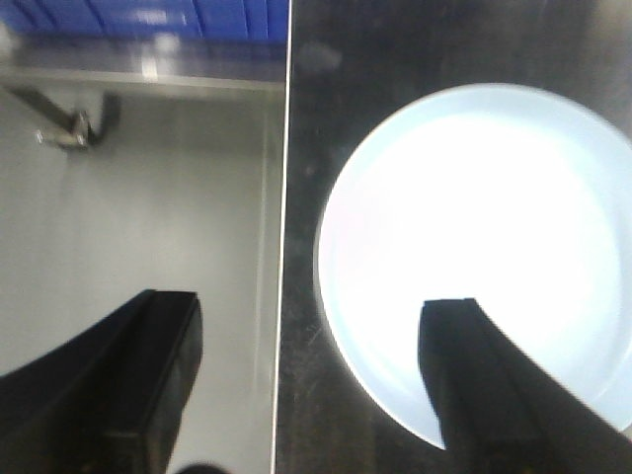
distance camera to the point at (140, 144)	110 cm
depth to the point at (77, 260)	105 cm
distance from camera to the point at (236, 68)	70 cm
farther object (the point at (418, 26) | the point at (568, 412))	The point at (418, 26)
farther one between the point at (455, 275) and the point at (191, 79)	The point at (191, 79)
